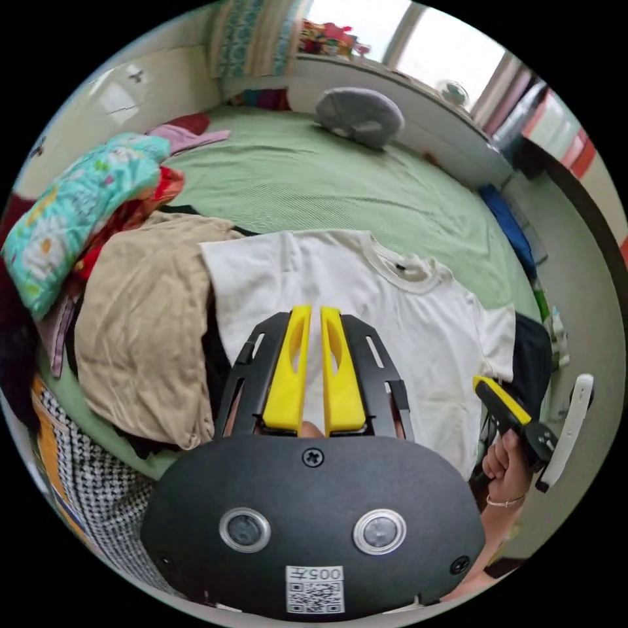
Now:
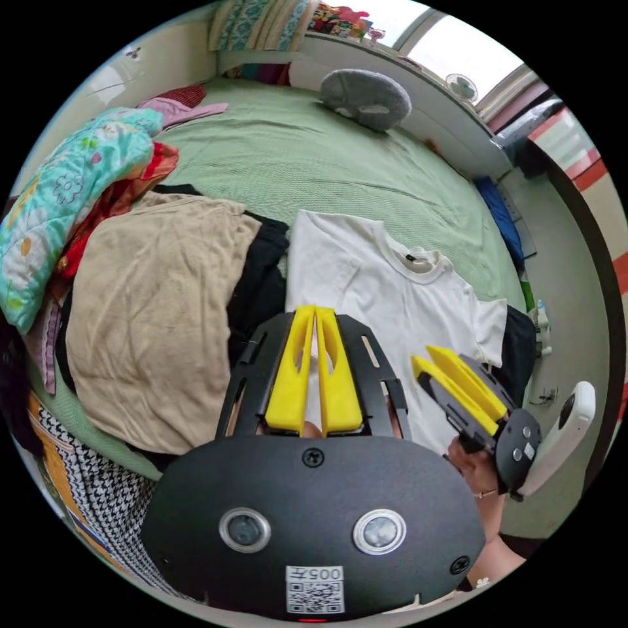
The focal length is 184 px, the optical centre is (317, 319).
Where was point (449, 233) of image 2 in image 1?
[449, 241]
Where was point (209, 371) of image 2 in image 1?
[182, 360]
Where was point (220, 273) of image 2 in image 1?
[201, 277]
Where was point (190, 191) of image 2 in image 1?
[189, 211]
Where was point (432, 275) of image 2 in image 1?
[428, 284]
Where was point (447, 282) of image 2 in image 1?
[446, 291]
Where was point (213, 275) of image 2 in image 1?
[196, 278]
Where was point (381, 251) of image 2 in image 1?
[369, 261]
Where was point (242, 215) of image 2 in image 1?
[230, 230]
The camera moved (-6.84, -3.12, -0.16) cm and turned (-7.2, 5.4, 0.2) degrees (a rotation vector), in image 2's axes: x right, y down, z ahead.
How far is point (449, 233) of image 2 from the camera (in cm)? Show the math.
Match in image 1: (449, 241)
Lens distortion: too large to triangulate
Depth by eye ≈ 55.7 cm
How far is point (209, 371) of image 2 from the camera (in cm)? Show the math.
Match in image 1: (182, 360)
Lens distortion: too large to triangulate
Depth by eye ≈ 18.8 cm
